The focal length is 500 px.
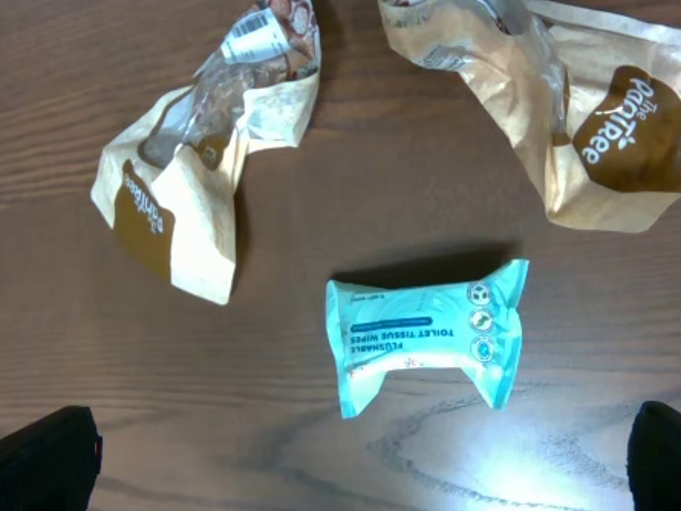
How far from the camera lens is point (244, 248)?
0.358 m

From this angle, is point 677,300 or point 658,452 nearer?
point 658,452

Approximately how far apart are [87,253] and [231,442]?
188 mm

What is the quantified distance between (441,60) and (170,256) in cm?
21.2

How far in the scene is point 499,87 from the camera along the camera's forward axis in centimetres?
30.4

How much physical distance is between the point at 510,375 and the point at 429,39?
19.4 cm

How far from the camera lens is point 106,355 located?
39.1 cm

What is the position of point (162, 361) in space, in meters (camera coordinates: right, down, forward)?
(-0.136, 0.082, 0.377)

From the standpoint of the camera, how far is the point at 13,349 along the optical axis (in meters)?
0.415

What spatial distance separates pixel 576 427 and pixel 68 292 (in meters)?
0.386

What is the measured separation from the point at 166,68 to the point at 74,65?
86mm

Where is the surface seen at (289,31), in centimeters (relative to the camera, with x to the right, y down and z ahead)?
(-3.2, -14.1, 31.3)

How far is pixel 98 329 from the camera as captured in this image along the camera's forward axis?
39.2cm

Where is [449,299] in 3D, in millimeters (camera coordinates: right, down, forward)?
(61, 25, 282)

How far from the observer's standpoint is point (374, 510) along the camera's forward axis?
33.6cm

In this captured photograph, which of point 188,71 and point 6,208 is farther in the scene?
point 6,208

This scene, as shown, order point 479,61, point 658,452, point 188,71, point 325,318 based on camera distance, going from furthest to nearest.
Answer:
point 188,71, point 325,318, point 479,61, point 658,452

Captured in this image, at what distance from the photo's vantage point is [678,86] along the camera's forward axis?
10.84 inches

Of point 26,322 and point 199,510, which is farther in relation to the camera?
point 26,322

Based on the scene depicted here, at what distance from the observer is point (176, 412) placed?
14.77 inches

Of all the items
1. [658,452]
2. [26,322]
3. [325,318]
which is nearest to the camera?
[658,452]

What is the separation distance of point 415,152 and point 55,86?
299 mm

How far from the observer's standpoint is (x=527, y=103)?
0.277m
